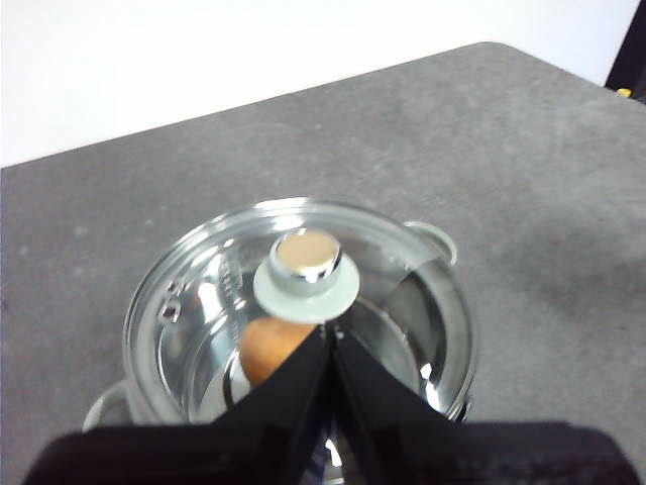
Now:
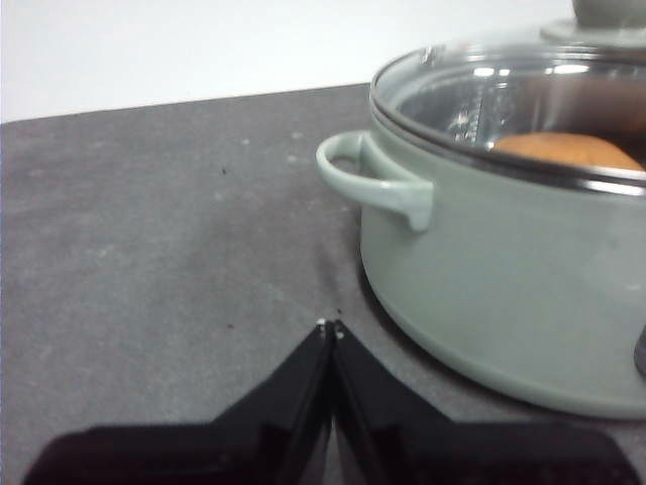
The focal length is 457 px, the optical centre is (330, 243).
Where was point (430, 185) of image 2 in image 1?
hidden
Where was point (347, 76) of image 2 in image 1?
[130, 128]
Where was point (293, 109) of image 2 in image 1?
[74, 189]
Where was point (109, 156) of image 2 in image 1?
out of view
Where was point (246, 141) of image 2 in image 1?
[27, 253]
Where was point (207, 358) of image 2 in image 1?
out of view
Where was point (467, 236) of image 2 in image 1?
out of view
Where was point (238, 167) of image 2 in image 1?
[22, 298]
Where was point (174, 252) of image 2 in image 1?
out of view
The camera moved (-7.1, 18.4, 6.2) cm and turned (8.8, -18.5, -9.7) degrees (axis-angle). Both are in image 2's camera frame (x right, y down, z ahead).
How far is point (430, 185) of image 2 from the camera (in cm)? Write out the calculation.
In image 1: hidden, so can't triangulate
Depth by eye ≈ 20.0 cm
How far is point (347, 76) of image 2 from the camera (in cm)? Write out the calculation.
In image 1: (130, 128)
Lens distortion: small
Corrected for the turn = (130, 128) rotated by (-8.8, 18.5, 9.7) degrees = (305, 190)
Parallax in y = 190 - 76 = 114 px
Pixels from centre = 190 - 243 = -53 px
Depth = (focal length × move down - pixels from centre × move ahead) / parallax = (457 × 18.4 - (-53) × 6.2) / 114 = (8408.8 - (-328.6)) / 114 = 8737.4 / 114 = 76.6 cm
